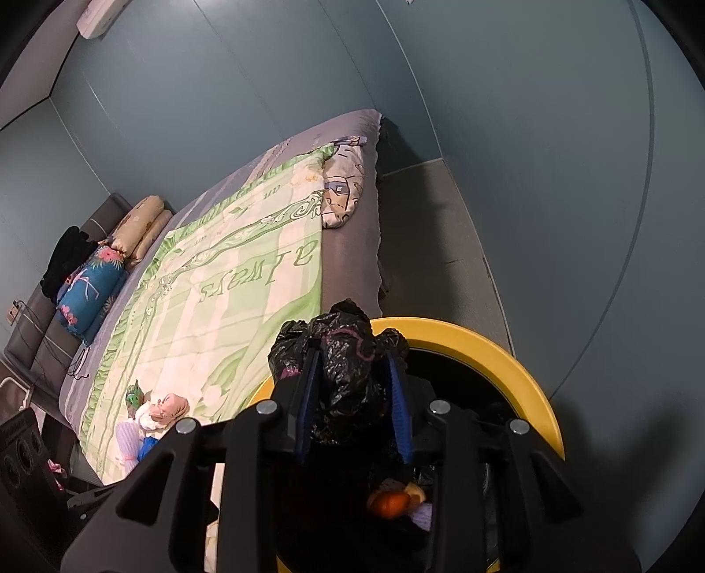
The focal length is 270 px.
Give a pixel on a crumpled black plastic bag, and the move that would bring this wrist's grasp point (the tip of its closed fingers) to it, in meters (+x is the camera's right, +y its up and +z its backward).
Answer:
(344, 370), offset (-0.004, 0.003, 0.024)

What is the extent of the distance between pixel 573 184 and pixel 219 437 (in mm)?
309

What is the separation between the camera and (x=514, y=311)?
58.6cm

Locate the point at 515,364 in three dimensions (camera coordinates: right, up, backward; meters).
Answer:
(0.113, -0.054, -0.157)

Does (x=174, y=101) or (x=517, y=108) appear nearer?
(x=517, y=108)

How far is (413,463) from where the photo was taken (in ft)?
0.209

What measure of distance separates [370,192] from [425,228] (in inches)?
17.09

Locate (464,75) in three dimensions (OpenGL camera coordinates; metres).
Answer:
(0.212, 0.400, -0.364)

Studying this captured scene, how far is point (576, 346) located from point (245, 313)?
50.8 centimetres

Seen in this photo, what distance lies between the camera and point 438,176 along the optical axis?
1345 mm

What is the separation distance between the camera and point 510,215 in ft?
1.481

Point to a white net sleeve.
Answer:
(128, 441)

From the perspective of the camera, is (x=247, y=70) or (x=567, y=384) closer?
(x=567, y=384)

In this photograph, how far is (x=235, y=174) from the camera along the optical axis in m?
1.502

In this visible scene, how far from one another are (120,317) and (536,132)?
1.507m

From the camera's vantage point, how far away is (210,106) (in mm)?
1267

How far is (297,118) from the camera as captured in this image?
1360mm

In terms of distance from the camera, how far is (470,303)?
80.2 centimetres

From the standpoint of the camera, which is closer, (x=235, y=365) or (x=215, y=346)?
(x=235, y=365)
